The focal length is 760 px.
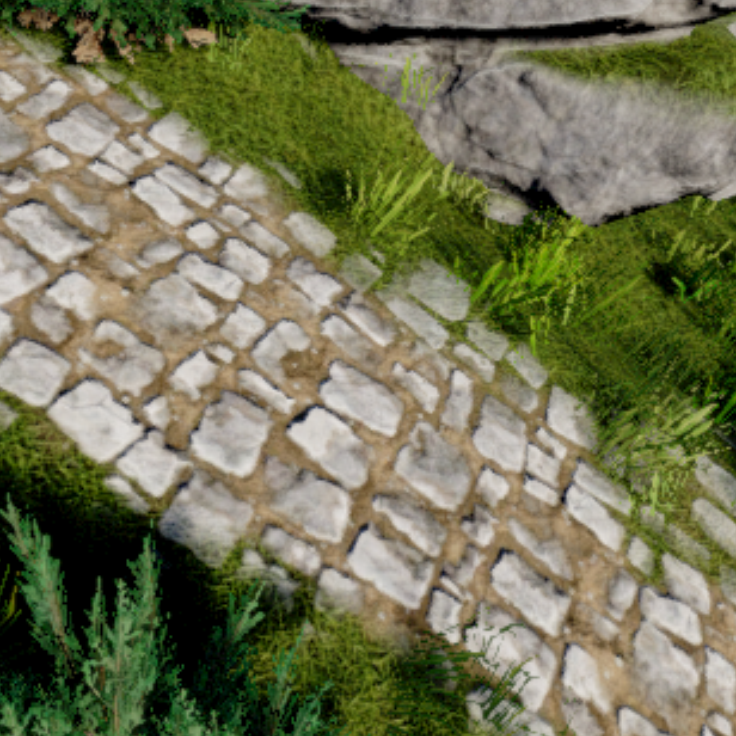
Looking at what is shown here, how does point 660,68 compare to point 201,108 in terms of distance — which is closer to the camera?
point 201,108

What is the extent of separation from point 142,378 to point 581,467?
239 centimetres

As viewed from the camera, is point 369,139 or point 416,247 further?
point 369,139

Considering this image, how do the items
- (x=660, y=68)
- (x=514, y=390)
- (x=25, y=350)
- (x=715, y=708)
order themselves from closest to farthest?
(x=25, y=350)
(x=715, y=708)
(x=514, y=390)
(x=660, y=68)

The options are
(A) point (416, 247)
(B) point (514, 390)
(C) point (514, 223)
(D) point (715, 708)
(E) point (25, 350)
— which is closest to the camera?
(E) point (25, 350)

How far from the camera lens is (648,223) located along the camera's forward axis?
693cm

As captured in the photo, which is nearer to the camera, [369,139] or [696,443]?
[696,443]

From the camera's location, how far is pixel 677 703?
12.2 ft

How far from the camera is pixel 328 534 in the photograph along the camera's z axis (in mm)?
3338

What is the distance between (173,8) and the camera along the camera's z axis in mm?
4189

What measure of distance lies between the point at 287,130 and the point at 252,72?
514 mm

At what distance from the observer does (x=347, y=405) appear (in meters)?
3.77

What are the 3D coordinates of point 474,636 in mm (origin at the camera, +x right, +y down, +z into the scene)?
(403, 1031, 3233)

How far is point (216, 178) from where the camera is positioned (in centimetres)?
424

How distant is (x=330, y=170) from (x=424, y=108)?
1.27m

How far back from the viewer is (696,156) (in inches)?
211

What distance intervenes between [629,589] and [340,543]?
1544mm

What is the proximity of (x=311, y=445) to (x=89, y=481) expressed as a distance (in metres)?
1.00

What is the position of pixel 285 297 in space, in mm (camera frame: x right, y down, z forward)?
(-444, -389, 3975)

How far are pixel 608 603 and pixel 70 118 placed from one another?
3684 millimetres

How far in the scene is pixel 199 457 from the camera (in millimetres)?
3239

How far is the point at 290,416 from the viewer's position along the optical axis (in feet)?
11.7

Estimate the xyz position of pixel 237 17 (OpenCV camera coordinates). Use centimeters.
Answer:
(-83, -222, 452)
